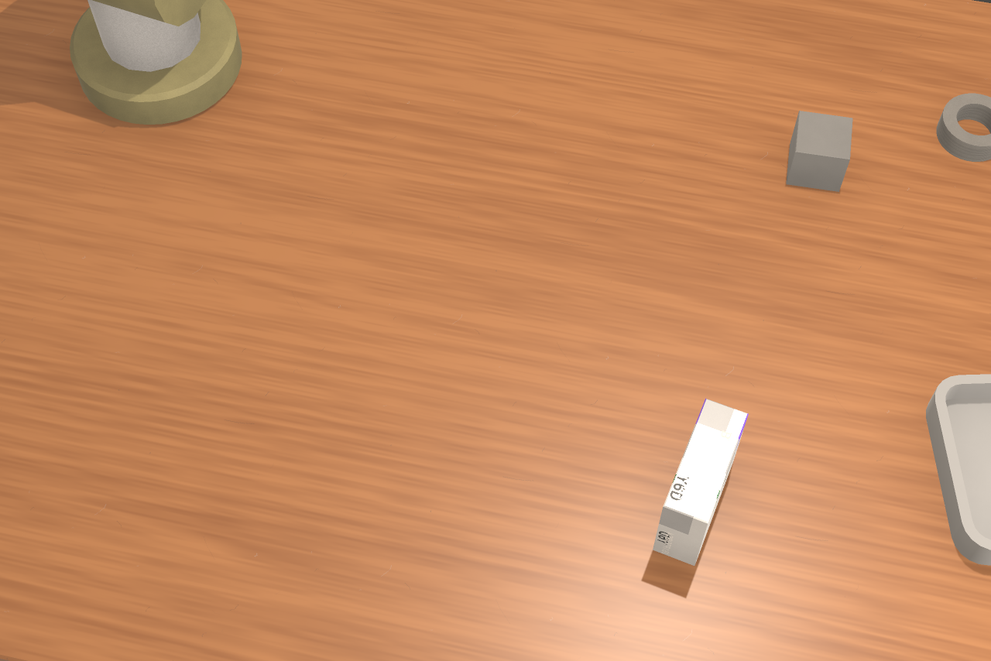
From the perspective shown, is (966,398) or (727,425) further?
(966,398)

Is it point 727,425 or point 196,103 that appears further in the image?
point 196,103

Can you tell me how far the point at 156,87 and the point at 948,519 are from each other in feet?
2.173

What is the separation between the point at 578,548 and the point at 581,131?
1.155 feet

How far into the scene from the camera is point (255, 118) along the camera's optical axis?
3.634 feet

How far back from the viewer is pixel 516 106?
1.113 m

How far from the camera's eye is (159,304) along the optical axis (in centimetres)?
101.7

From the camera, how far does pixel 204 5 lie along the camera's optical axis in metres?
1.124

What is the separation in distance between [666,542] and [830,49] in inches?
18.58

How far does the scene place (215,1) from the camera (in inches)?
44.33

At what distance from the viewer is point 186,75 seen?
3.561 ft

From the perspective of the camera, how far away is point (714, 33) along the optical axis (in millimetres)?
1153

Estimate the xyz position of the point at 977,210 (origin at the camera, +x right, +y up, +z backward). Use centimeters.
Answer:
(36.6, 9.1, -105.8)

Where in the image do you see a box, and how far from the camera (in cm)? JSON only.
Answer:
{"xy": [699, 481], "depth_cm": 86.4}

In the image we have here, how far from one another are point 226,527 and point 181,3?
15.21 inches

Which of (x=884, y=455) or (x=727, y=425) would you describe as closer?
(x=727, y=425)

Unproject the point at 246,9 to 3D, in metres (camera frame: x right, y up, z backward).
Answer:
(-0.209, 0.269, -1.169)

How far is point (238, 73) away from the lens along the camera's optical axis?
112.6 centimetres
